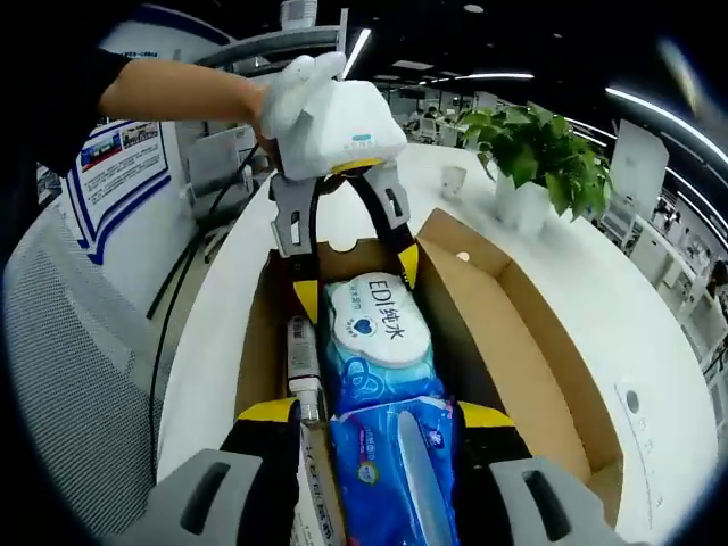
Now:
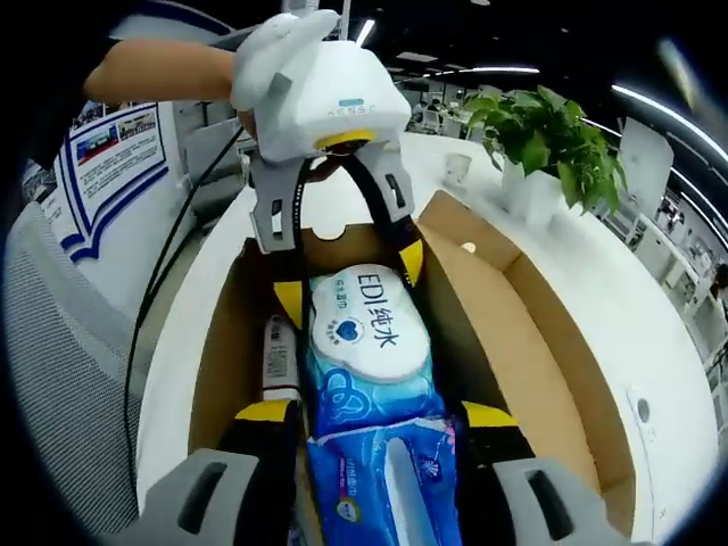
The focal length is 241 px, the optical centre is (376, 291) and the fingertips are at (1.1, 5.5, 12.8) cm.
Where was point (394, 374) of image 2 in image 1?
[402, 361]
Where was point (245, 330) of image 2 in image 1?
[271, 330]
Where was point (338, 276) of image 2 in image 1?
[352, 283]
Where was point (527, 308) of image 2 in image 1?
[517, 310]
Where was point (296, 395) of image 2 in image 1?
[317, 383]
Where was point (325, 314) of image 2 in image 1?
[344, 314]
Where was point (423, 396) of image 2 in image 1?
[426, 379]
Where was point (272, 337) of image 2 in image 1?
[295, 335]
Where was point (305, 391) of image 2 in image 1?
[326, 379]
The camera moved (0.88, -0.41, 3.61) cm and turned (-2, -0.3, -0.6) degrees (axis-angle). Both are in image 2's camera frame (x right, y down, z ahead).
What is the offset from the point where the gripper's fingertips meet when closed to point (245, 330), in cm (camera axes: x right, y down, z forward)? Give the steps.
Same point in image 1: (271, 330)
Lens distortion: too large to triangulate
Estimated depth ≈ 16.5 cm
Right of the camera ≈ -10.2 cm
Down from the camera ≈ 3.0 cm
From the fingertips = (right, down, depth) − fingertips = (-10.2, 3.0, 16.5) − (1.1, 5.5, 12.8) = (-11.3, -2.5, 3.7) cm
Between the fingers? no
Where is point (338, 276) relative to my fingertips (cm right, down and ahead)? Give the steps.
Same point in image 1: (352, 283)
Lens distortion: too large to triangulate
Estimated depth ≈ 19.6 cm
Right of the camera = (x − centre x) × depth / focal length = (338 − 376) × 19.6 / 241 = -3.1 cm
Down from the camera = (y − centre y) × depth / focal length = (276 − 291) × 19.6 / 241 = -1.2 cm
From the fingertips = (right, down, depth) − fingertips = (-3.1, -1.2, 19.6) − (1.1, 5.5, 12.8) = (-4.2, -6.7, 6.8) cm
Between the fingers? no
